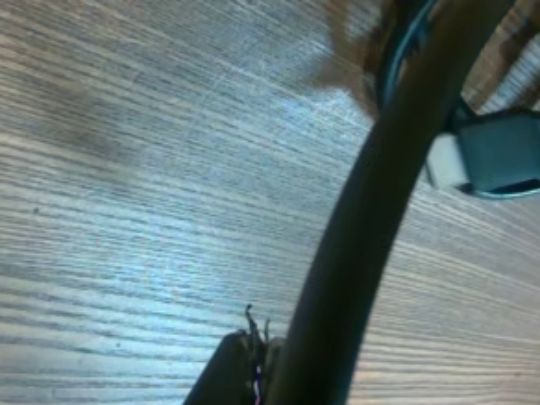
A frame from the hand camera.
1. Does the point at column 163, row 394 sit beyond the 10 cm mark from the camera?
yes
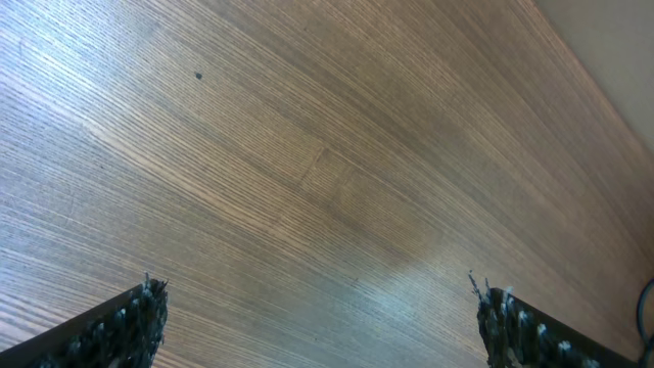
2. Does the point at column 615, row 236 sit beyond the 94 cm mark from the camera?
no
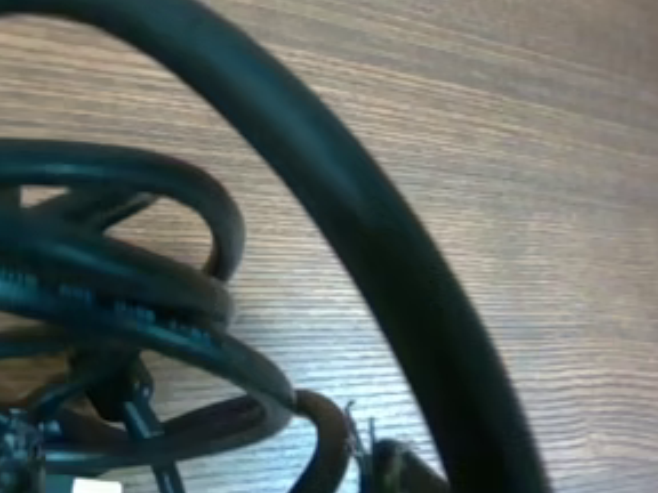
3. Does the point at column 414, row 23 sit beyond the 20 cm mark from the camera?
yes
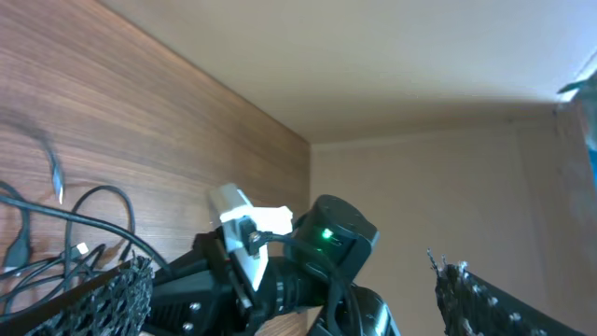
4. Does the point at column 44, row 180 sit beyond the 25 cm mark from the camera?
yes
